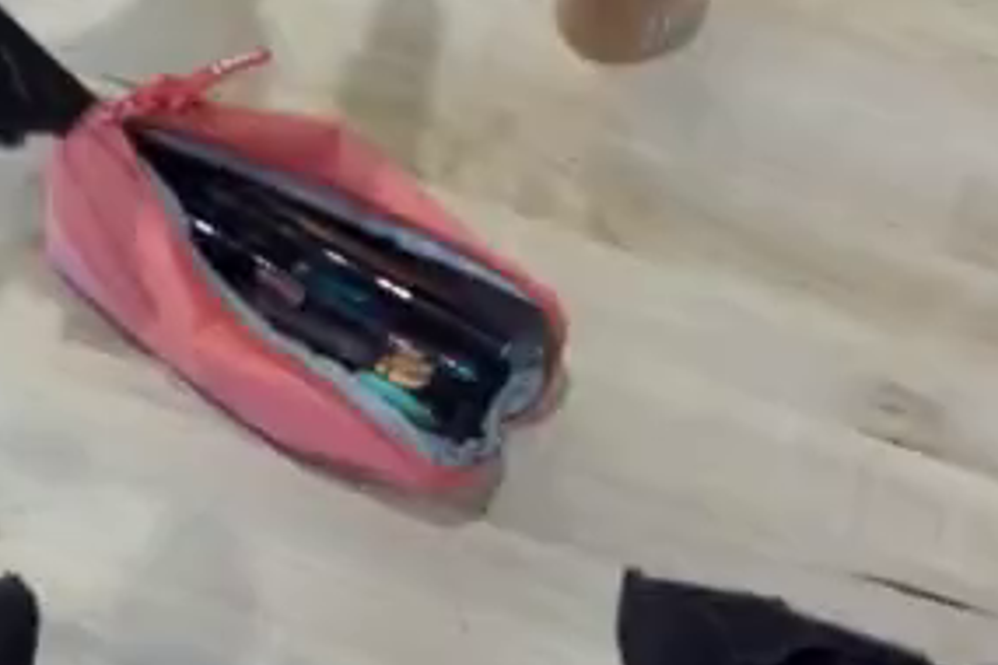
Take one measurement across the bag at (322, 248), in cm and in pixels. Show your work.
Real size ≈ 11.7 cm
Edges: (203, 391), (394, 163)
Size in the image = √((394 - 203)² + (391 - 163)²) = 297 px
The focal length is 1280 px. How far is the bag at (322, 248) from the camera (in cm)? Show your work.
Depth = focal length · real size / size in the image = 1280 · 11.7 / 297 = 50.4 cm
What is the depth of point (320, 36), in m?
0.59
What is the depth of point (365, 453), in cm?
49.7
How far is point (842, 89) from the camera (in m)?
0.58
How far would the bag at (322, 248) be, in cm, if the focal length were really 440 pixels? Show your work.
Depth = focal length · real size / size in the image = 440 · 11.7 / 297 = 17.3 cm
